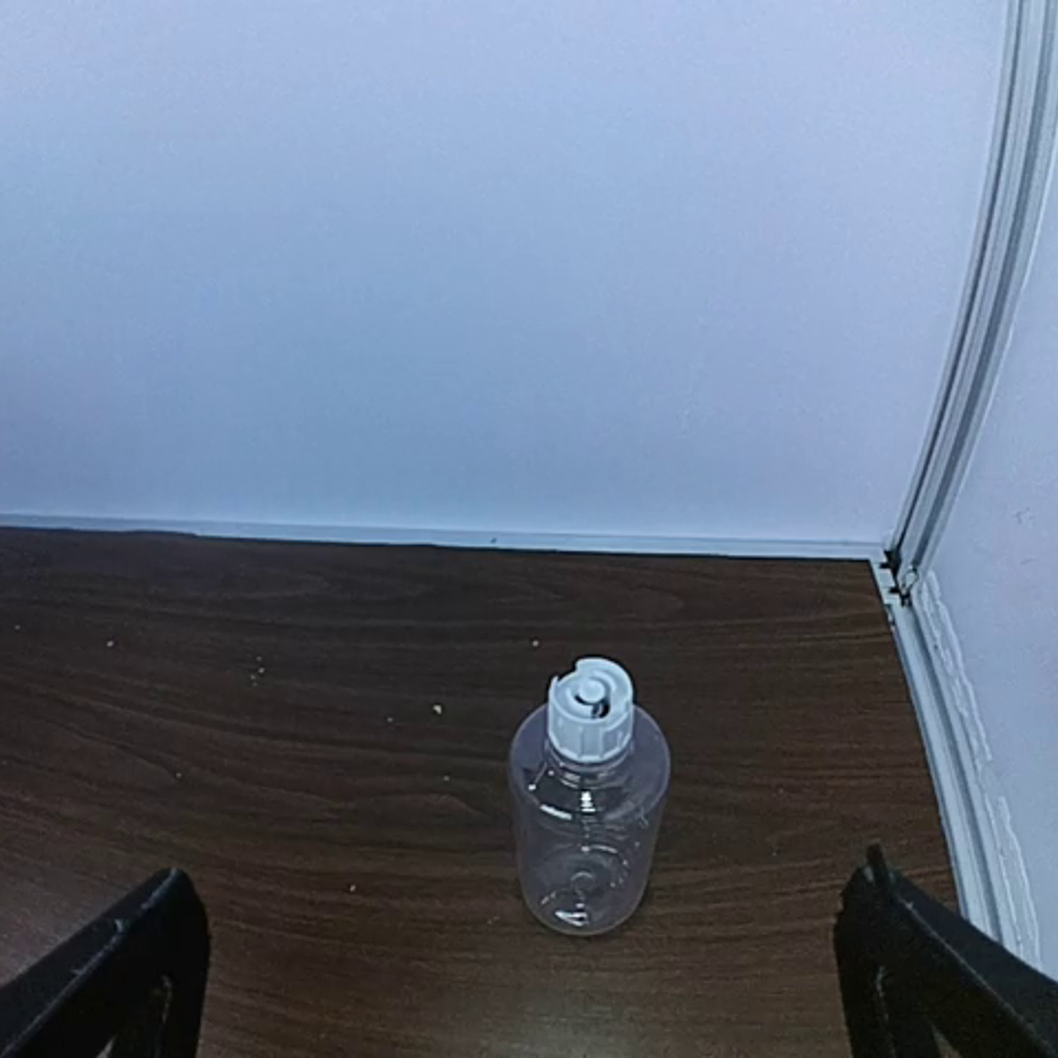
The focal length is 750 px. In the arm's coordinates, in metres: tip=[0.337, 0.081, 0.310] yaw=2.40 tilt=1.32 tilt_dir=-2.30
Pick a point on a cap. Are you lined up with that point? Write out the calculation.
Cap: pixel (589, 717)
Going straight down, the gripper lands: below the picture
Gap right in the picture ≈ 0.018 m
Gap up in the picture ≈ 0.125 m
Picture right, in the arm's axes = (cos(yaw), sin(yaw)) = (cos(2.40), sin(2.40)) = (-0.737, 0.675)
Picture up, in the arm's axes = (-sin(yaw), cos(yaw)) = (-0.675, -0.737)
Move = gap right · picture right + gap up · picture up = 0.018 · (-0.737, 0.675) + 0.125 · (-0.675, -0.737) = (-0.098, -0.080) m
Goal = tip + move = (0.337, 0.081) + (-0.098, -0.080) = (0.239, 0.001) m
Distance to move = √((-0.098)² + (-0.080)²) = 0.127 m
Lined up (within 0.02 m)? 0.127 ≥ 0.02, so no
